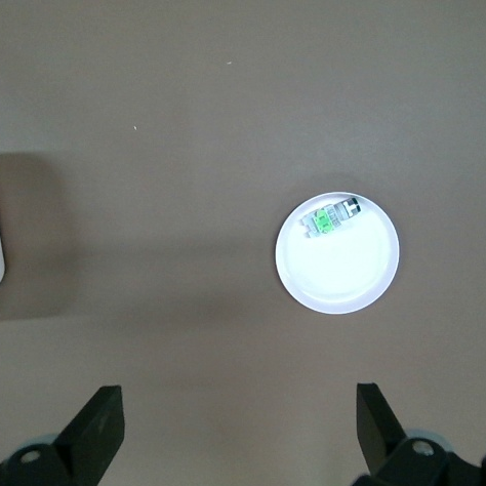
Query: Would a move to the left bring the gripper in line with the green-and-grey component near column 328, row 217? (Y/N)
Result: N
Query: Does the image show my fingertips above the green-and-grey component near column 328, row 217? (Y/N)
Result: N
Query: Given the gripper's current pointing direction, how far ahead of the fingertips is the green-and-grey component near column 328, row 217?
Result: Approximately 16.3 inches
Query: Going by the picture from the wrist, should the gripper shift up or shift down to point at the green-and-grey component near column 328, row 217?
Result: Up
